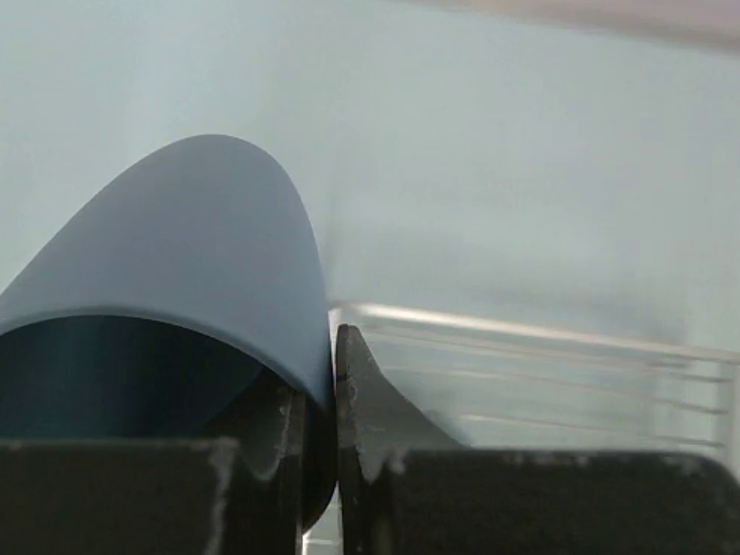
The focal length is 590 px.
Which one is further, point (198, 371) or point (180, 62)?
point (180, 62)

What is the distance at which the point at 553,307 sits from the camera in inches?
19.41

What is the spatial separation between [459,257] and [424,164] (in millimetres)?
81

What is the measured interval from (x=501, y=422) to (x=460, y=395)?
39mm

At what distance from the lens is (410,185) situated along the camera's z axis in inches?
18.87

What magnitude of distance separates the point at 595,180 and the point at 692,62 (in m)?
0.151

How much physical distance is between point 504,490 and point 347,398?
0.064 m

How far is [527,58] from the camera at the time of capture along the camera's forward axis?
0.511 m

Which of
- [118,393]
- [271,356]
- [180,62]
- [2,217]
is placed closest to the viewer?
[271,356]

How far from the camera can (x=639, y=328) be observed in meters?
0.506

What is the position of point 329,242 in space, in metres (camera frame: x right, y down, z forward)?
(-0.032, -0.027, 0.462)

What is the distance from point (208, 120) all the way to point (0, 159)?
15.6 centimetres

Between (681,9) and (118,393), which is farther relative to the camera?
(681,9)

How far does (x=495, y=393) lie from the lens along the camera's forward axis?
1.562 ft

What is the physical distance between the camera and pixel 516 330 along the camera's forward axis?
48.2 centimetres

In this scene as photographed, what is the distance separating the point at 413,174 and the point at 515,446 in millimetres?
231

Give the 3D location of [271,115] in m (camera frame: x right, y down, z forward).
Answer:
(-0.078, -0.129, 0.463)

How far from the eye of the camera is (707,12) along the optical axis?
0.520 metres

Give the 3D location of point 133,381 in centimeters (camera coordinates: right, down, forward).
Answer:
(-6.0, 2.6, 14.6)

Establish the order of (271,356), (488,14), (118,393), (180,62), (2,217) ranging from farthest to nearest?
(488,14) > (180,62) > (2,217) > (118,393) > (271,356)

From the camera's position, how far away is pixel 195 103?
452 millimetres

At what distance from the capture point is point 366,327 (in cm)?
46.1

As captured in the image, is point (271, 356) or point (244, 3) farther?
point (244, 3)
